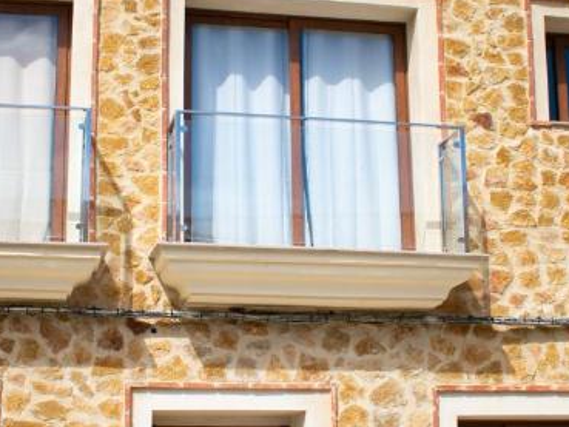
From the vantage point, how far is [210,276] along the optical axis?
858cm

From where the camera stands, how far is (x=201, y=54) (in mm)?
9629

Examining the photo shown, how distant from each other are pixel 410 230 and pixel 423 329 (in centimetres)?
77

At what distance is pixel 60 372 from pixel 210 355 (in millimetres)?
1116

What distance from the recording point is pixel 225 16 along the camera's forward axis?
31.9ft

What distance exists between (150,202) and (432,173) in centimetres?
227

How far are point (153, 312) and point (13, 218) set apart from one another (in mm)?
1246

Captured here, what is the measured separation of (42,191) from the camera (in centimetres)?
863

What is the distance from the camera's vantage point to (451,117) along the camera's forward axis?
956 cm

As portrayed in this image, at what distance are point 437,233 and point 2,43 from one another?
3.76m

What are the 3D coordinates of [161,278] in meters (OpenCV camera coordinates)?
(-0.93, 0.49, 8.77)

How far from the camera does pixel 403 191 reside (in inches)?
375

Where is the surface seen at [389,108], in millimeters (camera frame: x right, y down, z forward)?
(873, -877, 9887)

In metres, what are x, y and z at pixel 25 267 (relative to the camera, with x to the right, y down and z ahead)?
(-1.83, 0.38, 8.22)

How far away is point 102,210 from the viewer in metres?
8.84

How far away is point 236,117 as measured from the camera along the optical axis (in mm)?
9220

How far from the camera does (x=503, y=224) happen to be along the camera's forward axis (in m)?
9.50

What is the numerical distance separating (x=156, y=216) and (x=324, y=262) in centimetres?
133
